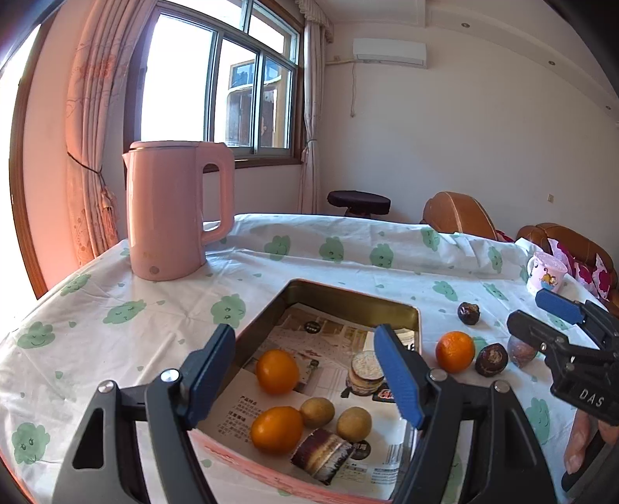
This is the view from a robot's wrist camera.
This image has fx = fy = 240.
Input: I want to know how far the point at x=140, y=341 is from the camera. No need to be exact.
Output: 20 cm.
Input: I want to know how far the point at x=227, y=122 is from the camera. No need to be exact.
Output: 142 cm.
Input: I want to know how far the point at x=225, y=305 is from the camera. No need to be exact.
Output: 28 cm.
Input: I want to know how far the point at x=498, y=359 is from the camera. No need to be exact.
Output: 18 cm.
Input: I want to know how far the point at x=391, y=415 is from the camera. No need to be exact.
Output: 16 cm.
Input: I want to know how far the point at x=413, y=211 is from the camera. No need to be exact.
Output: 237 cm.
Input: Work out how far the point at x=363, y=156 is from the camera's viewpoint. No need to be exact.
Output: 236 cm.
